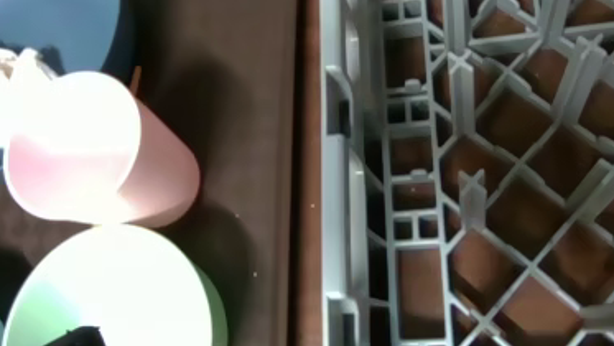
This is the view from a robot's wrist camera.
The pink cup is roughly 3 inches across.
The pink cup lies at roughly 12 inches from the camera.
